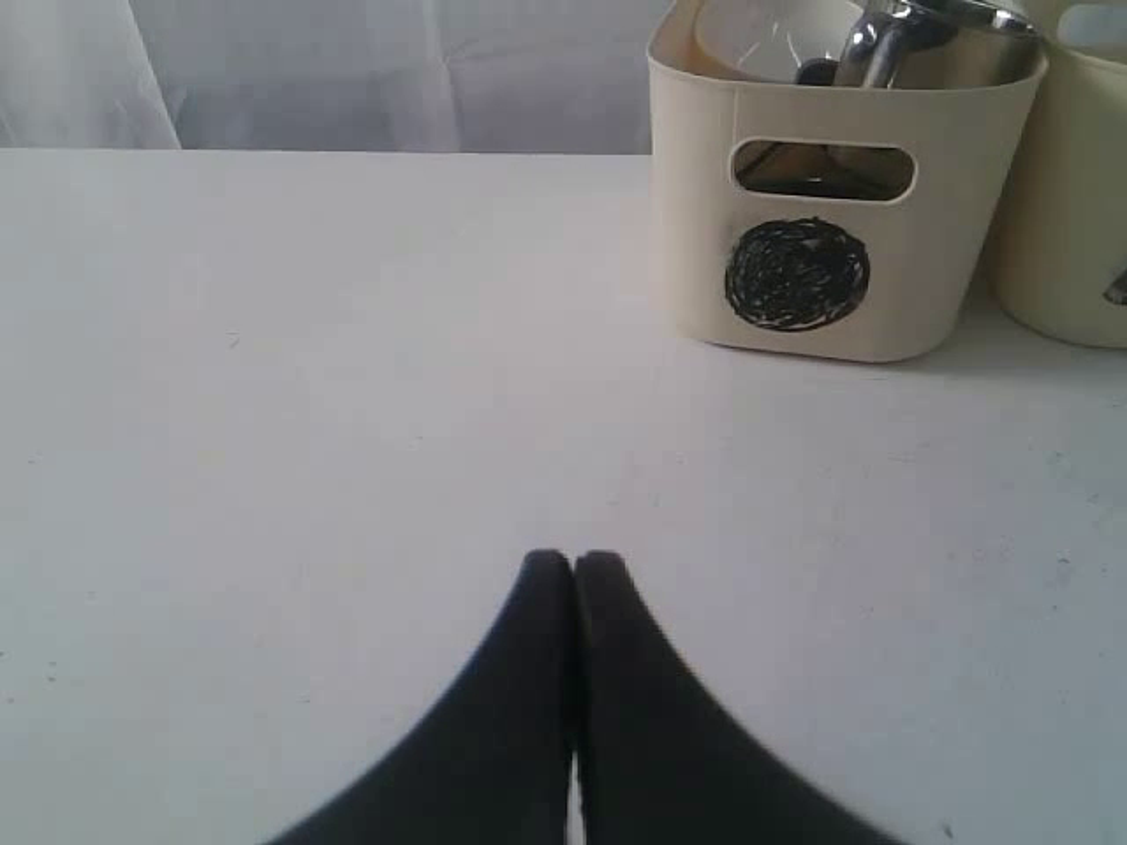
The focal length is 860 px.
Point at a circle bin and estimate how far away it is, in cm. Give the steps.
Position in the image: (828, 212)
Edge pixels: (653, 163), (990, 219)
Size in pixels = sqrt((990 - 653)^2 + (219 - 163)^2) = 342 px
Physical size: about 15.6 cm
Distance from the camera = focal length * physical size / size in pixels = 860 * 15.6 / 342 = 39.2 cm
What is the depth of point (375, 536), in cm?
35.8
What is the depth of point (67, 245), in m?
0.594
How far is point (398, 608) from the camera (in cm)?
32.8
